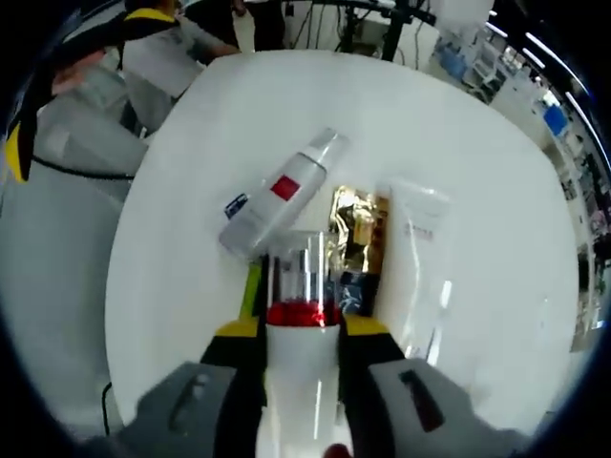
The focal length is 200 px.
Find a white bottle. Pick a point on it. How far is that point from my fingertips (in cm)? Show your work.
Where the fingertips would meet: at (320, 309), depth ≈ 12.8 cm
White bottle: at (274, 207), depth ≈ 12.1 cm
Forward = object depth - fingertip depth = 12.1 - 12.8 = -0.7 cm
Right of the fingertips ≈ -2.9 cm
Down from the fingertips ≈ -6.8 cm
Distance = sqrt(forward^2 + right^2 + down^2) = sqrt((-0.7)^2 + (-2.9)^2 + (-6.8)^2) = 7.4 cm
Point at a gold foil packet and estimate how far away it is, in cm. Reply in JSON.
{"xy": [359, 214], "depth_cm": 15.0}
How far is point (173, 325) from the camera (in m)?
0.120
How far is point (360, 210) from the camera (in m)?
0.151
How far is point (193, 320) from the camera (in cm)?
12.3
